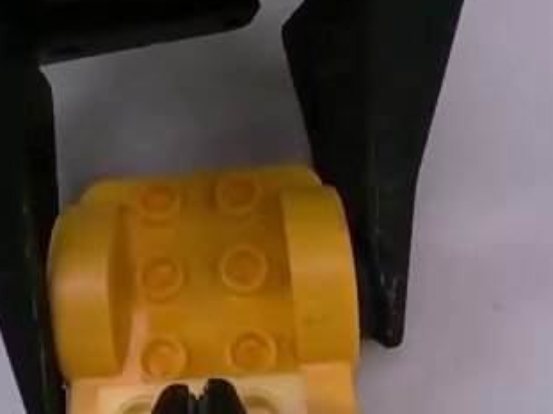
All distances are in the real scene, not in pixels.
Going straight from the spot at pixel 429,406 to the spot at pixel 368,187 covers 4.8 centimetres.
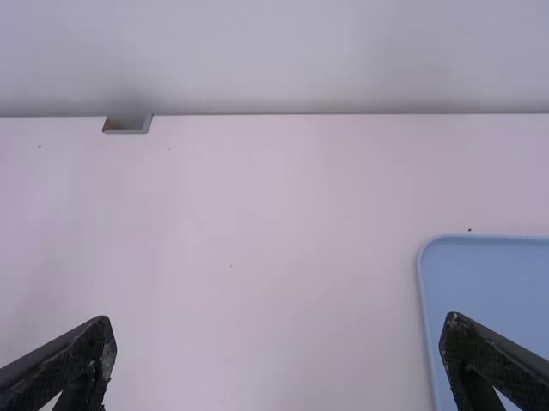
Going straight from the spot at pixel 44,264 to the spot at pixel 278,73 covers 34.4 centimetres.
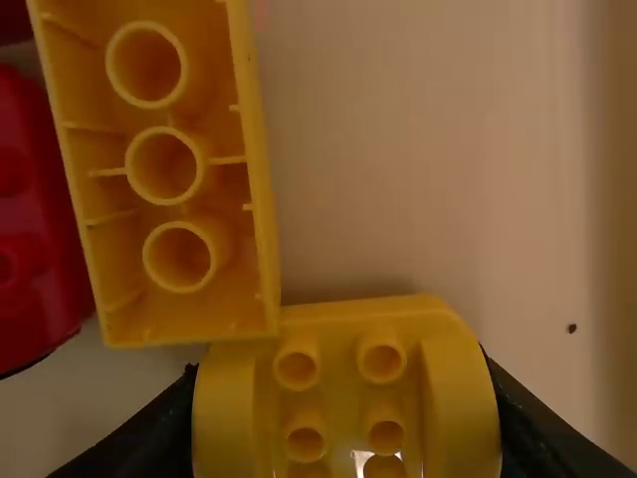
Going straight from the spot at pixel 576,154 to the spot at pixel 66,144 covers 10.0 centimetres.
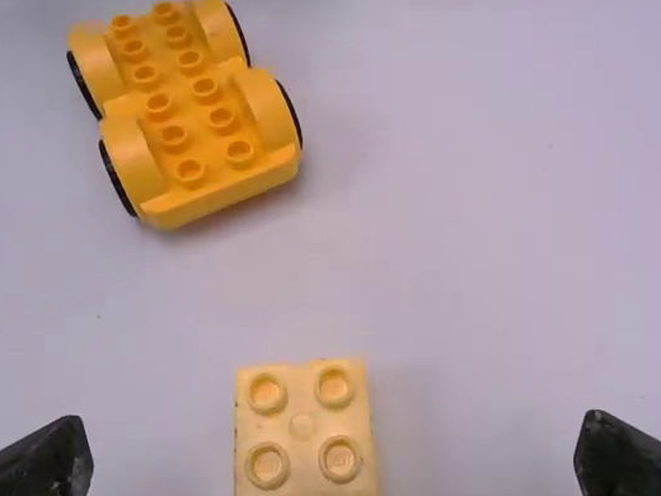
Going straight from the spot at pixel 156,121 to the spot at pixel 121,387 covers 8.4 centimetres.
